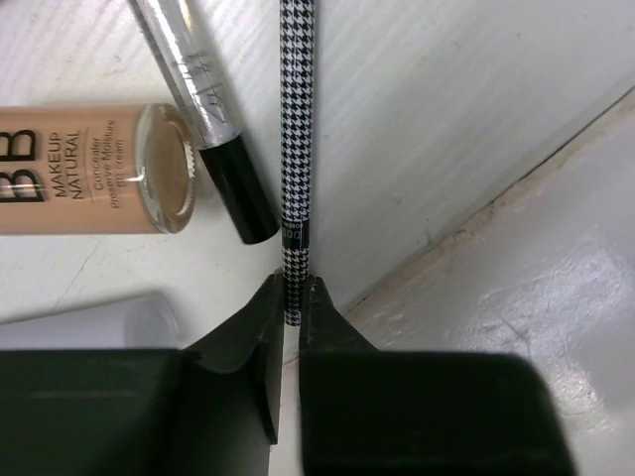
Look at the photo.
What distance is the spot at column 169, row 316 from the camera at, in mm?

about 155 millimetres

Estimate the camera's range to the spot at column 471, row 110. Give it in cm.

about 11.8 centimetres

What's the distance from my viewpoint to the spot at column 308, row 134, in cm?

about 11.5 centimetres

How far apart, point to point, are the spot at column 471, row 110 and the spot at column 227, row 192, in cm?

about 7.9 centimetres

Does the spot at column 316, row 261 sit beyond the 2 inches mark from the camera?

yep

